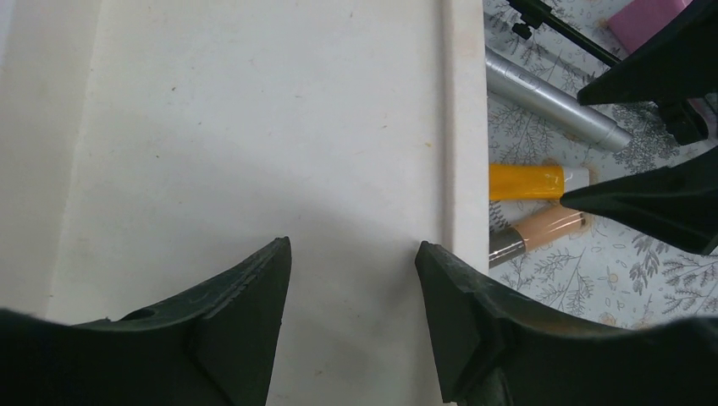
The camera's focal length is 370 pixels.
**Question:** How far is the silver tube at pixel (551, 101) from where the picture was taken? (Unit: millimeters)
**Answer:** 380 mm.

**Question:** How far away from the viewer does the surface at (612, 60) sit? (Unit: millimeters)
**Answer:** 370 mm.

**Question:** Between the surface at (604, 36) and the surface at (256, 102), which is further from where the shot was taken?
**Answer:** The surface at (604, 36).

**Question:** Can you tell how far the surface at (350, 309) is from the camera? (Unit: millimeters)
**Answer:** 152 mm.

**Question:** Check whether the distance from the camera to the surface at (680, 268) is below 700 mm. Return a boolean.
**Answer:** True

